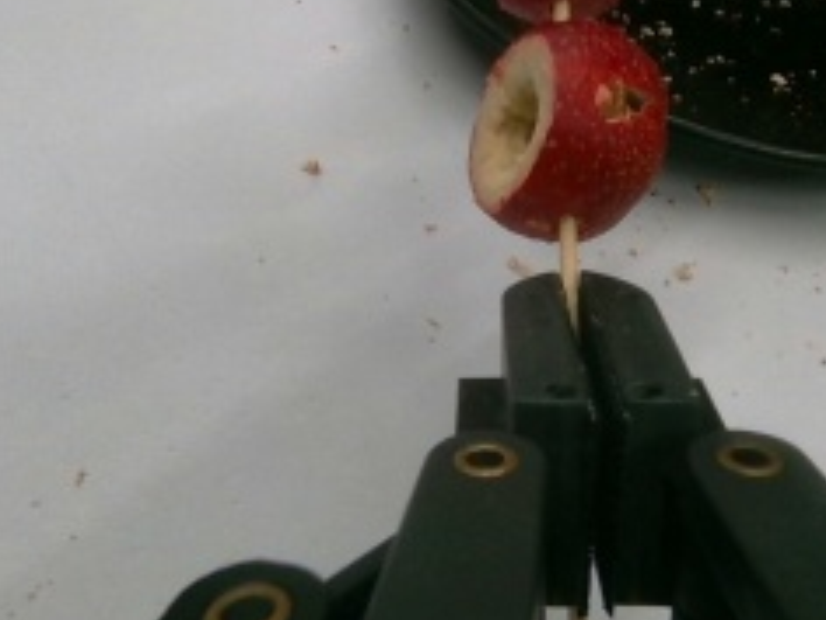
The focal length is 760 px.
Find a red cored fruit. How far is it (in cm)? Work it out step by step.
Pixel: (575, 106)
Opposite edges: (568, 22), (568, 215)
Apparent span = 215 − 22 = 193 px
Physical span ≈ 2.2 cm
Depth = focal length × physical span / apparent span = 760 × 2.2 / 193 = 8.7 cm
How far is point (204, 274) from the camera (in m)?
0.16
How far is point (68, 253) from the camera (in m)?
0.15
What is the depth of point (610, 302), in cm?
9.6
